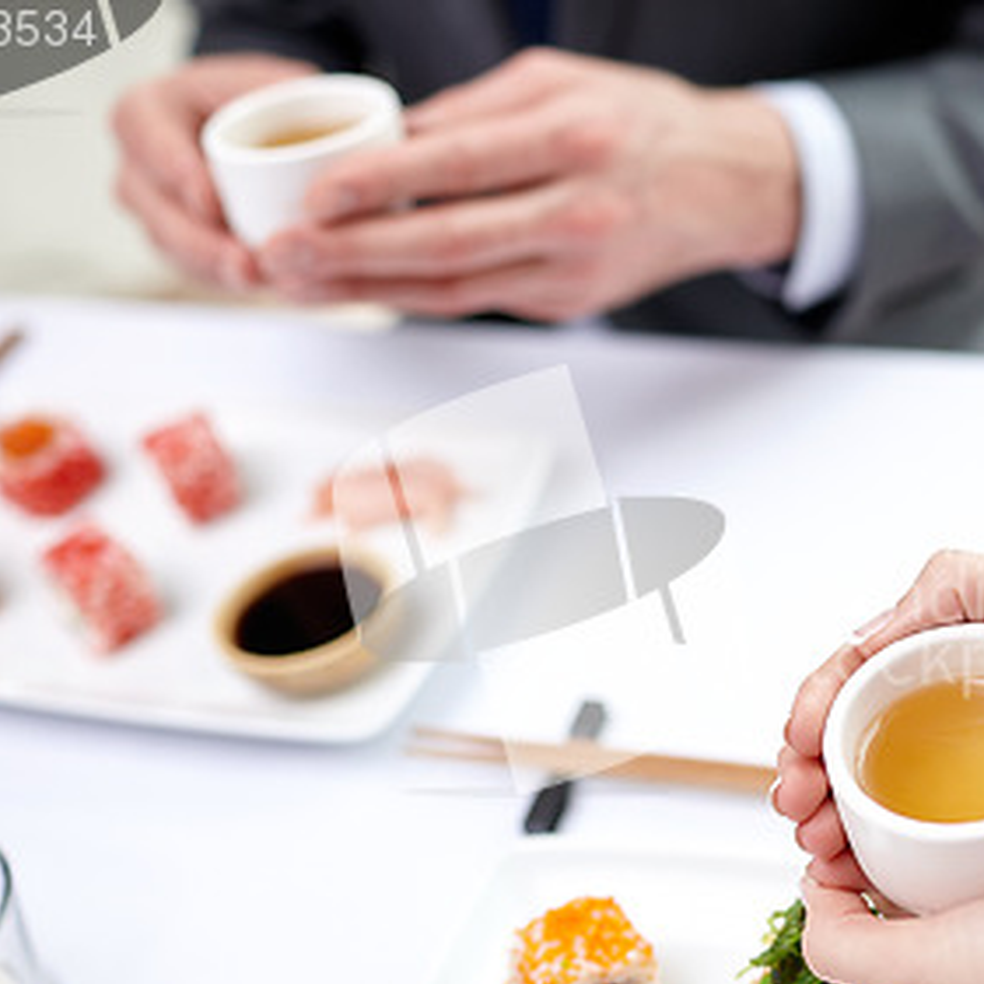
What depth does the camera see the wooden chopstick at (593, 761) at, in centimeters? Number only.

68.8

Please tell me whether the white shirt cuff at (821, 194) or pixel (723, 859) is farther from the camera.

white shirt cuff at (821, 194)

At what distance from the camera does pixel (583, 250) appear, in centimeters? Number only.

80.6

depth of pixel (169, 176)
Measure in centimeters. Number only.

85.6

